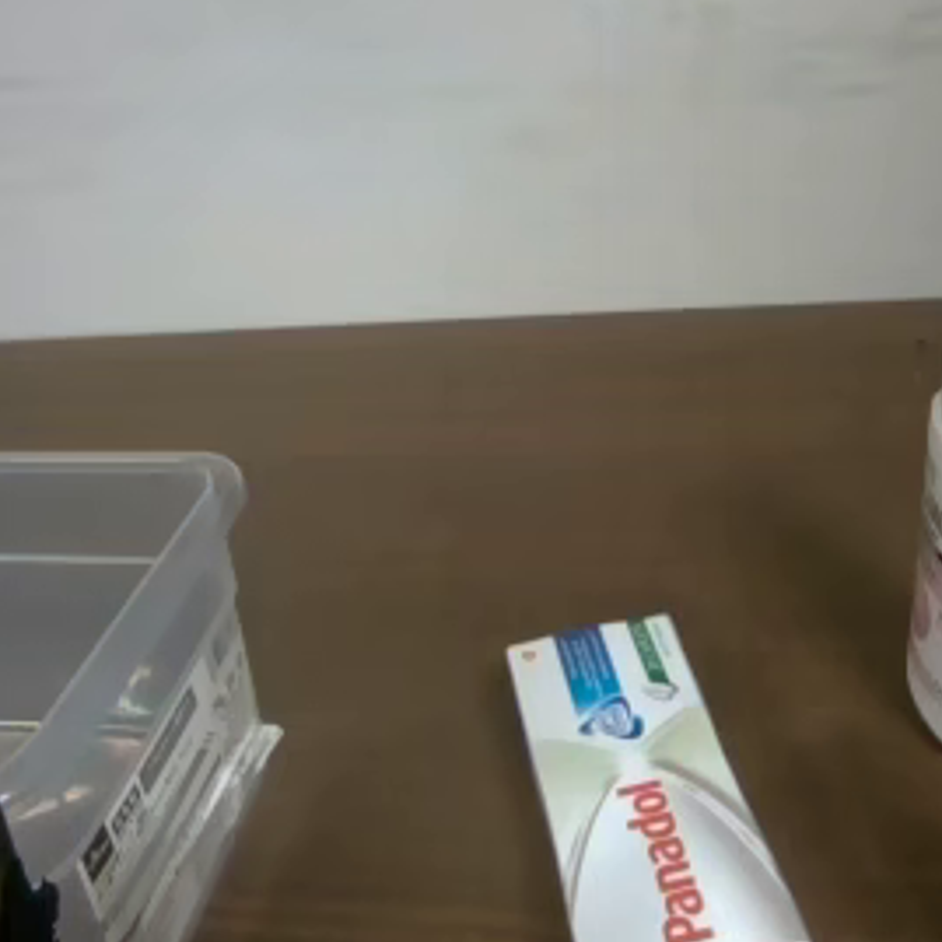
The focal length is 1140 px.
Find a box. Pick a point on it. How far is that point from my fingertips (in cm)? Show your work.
Where the fingertips would meet: pixel (558, 854), depth ≈ 9.5 cm
Box: pixel (691, 936), depth ≈ 25.6 cm
Ahead = object depth − fingertip depth = 25.6 − 9.5 = 16.1 cm
Right of the fingertips ≈ 3.0 cm
Down from the fingertips ≈ 7.8 cm
Straight-line distance = √(ahead² + right² + down²) = √(16.1² + 3.0² + 7.8²) = 18.1 cm
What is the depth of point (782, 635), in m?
0.38
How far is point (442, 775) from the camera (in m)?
0.34
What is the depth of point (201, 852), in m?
0.30
